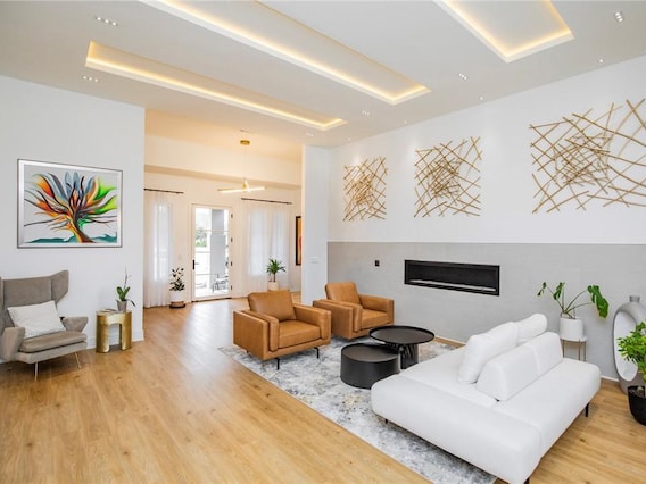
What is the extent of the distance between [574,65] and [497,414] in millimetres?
3741

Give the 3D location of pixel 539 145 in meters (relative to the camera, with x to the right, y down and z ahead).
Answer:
(2.68, -1.19, 4.29)

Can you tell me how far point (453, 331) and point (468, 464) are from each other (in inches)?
116

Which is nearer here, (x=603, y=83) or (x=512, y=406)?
(x=512, y=406)

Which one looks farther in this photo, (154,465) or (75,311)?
(75,311)

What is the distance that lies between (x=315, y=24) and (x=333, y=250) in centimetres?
465

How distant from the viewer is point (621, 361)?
3461mm

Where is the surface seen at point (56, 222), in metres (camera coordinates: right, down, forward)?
(-3.39, -0.25, 4.58)

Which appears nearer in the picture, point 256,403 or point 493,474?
point 493,474

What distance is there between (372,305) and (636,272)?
10.8 feet

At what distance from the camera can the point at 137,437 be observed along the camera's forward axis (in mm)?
2728

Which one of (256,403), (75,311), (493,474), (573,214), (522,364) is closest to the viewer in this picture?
(493,474)

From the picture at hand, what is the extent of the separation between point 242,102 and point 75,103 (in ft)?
6.92

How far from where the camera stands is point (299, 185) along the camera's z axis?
966 centimetres

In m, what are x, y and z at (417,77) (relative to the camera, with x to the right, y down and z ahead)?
(1.11, -1.91, 4.08)

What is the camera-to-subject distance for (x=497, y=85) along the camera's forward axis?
4272 mm

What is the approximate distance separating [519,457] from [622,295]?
282cm

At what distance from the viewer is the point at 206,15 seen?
3.16m

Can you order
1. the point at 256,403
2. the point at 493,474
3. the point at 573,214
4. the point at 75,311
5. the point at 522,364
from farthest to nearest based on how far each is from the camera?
1. the point at 75,311
2. the point at 573,214
3. the point at 256,403
4. the point at 522,364
5. the point at 493,474

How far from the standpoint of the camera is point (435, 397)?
7.96ft

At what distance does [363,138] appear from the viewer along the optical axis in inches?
257

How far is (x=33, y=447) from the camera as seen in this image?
2624mm

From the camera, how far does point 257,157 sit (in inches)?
342
